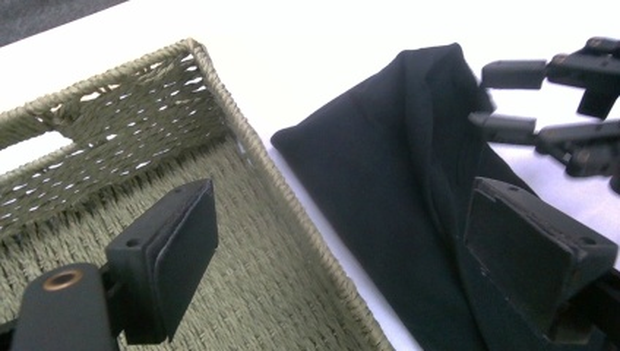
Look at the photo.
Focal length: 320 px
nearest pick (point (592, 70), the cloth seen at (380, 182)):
point (592, 70)
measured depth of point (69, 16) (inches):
40.2
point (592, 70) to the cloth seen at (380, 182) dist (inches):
6.4
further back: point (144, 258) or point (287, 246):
point (287, 246)
